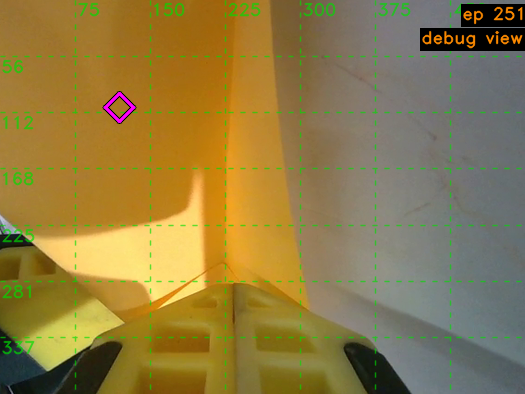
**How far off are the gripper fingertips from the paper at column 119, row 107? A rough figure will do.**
approx. 6 centimeters

